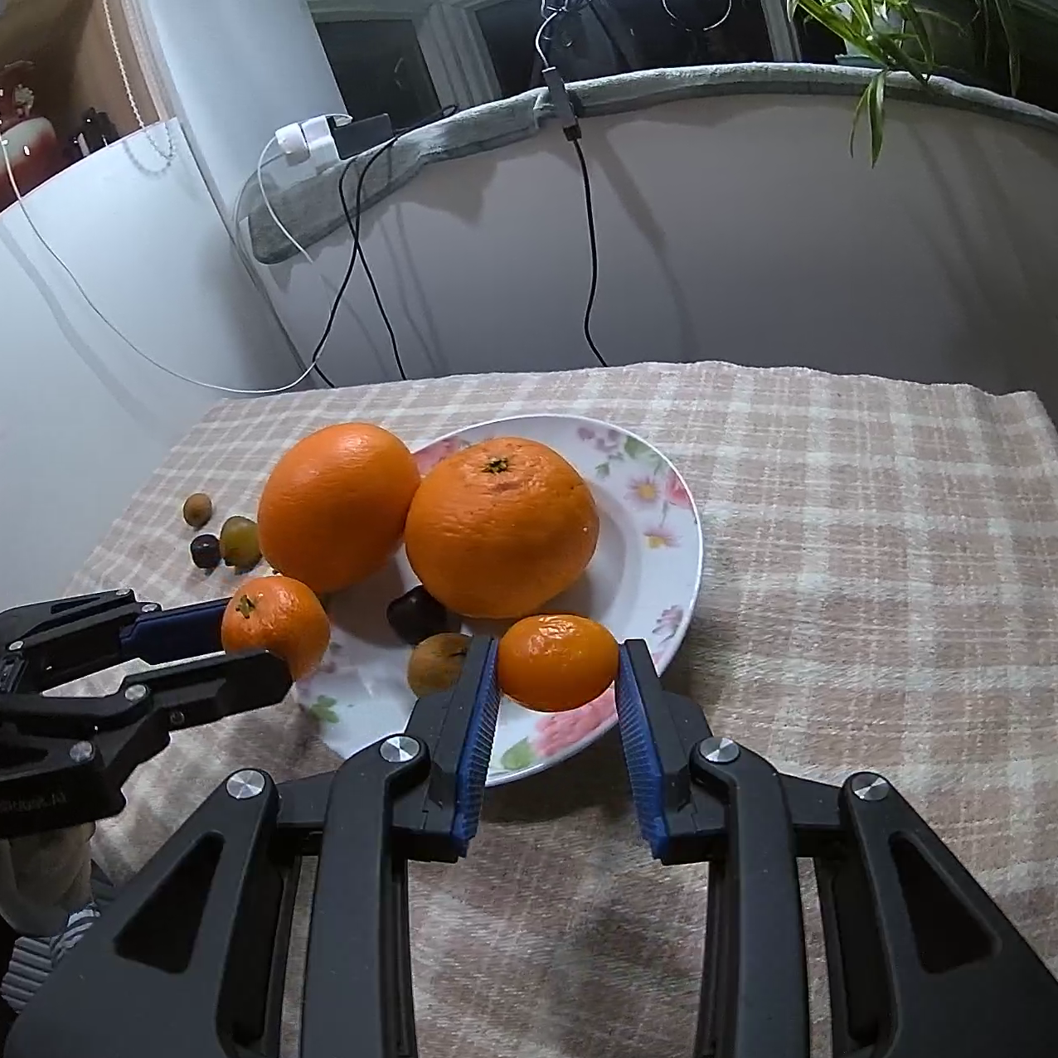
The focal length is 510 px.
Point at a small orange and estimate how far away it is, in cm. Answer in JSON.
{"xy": [555, 660], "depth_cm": 10.8}
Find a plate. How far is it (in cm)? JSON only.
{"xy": [638, 585], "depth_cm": 18.3}
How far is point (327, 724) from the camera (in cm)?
16.0
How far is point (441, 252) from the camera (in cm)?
46.0
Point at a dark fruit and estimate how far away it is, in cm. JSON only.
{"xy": [416, 615], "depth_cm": 19.6}
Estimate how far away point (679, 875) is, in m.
0.124
